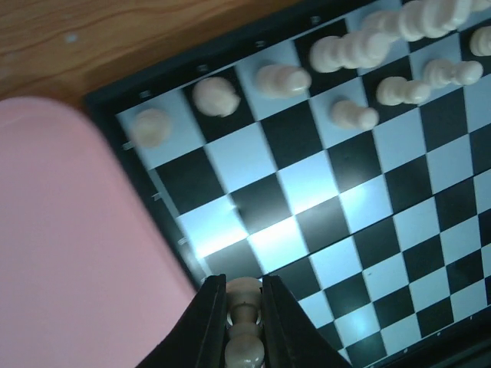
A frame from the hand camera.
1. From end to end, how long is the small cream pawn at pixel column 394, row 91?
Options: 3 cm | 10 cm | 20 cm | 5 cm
3 cm
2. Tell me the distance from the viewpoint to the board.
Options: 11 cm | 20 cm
20 cm
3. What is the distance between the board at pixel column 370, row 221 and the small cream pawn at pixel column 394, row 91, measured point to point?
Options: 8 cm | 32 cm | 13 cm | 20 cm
8 cm
